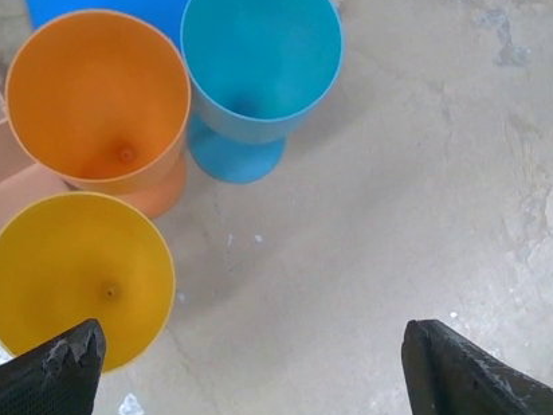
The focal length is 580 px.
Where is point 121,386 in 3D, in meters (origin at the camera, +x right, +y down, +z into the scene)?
(-0.110, 0.127, 0.406)

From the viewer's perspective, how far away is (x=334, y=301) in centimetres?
43.8

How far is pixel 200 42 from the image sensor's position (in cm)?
32.2

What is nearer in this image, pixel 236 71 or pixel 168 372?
pixel 236 71

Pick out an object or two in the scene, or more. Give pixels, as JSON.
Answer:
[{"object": "standing yellow glass", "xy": [77, 280]}]

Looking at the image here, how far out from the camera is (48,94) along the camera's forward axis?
0.969ft

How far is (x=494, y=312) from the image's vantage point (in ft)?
1.49

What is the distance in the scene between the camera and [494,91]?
0.49 metres

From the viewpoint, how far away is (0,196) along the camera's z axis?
16.22 inches

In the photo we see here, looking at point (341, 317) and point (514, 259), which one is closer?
point (341, 317)

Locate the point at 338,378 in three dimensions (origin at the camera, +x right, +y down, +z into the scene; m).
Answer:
(0.047, 0.129, 0.428)

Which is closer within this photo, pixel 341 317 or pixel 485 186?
pixel 341 317

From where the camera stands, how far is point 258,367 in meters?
0.42

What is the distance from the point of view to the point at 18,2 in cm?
44.1

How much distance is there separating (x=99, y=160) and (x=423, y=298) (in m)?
0.26

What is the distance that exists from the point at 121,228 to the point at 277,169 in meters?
0.18

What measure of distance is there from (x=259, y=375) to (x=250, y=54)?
22.6 cm

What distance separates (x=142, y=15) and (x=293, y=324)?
0.853ft
